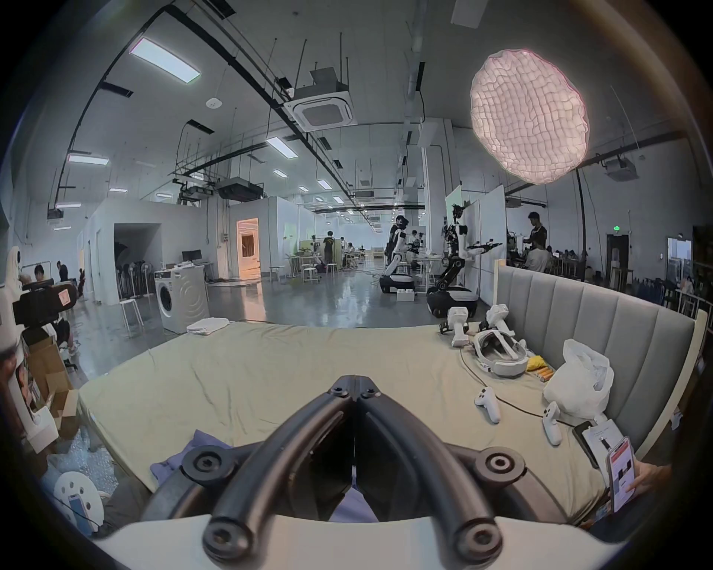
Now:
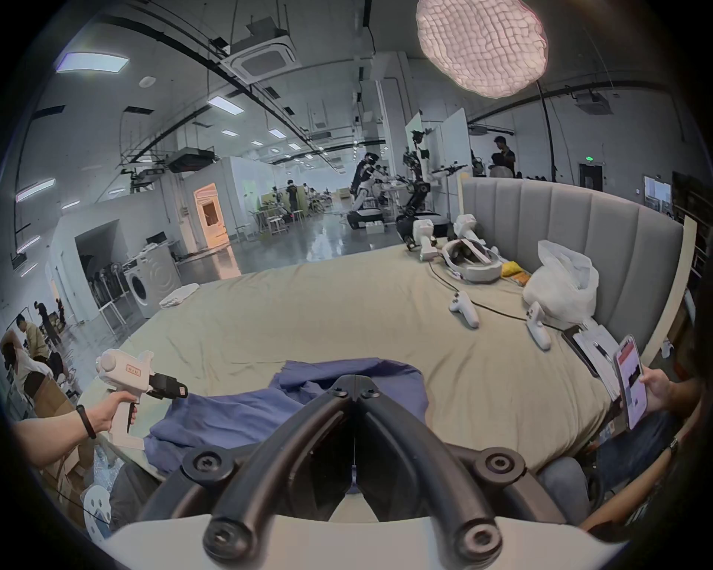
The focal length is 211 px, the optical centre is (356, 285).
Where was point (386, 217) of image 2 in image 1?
[417, 285]
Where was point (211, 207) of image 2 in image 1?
[250, 239]
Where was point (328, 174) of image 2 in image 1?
[365, 231]
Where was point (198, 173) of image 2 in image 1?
[244, 204]
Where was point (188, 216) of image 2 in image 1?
[227, 243]
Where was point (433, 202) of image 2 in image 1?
[464, 275]
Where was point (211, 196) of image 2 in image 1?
[252, 229]
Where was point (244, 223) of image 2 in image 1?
[279, 264]
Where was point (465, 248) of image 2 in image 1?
[495, 339]
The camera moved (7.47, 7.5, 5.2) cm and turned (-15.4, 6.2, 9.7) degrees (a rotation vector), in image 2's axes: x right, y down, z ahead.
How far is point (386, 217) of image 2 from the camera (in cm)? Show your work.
Same point in image 1: (417, 285)
Lens distortion: small
Without the rotation = (417, 285) rotated by (15.4, -6.2, -9.7) degrees = (389, 219)
Parallax in x = 389 - 386 = 3 px, too small to triangulate
Estimated depth: about 430.2 cm
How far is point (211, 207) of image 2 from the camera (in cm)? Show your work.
Same point in image 1: (250, 239)
Lens distortion: too large to triangulate
Estimated depth: about 597.6 cm
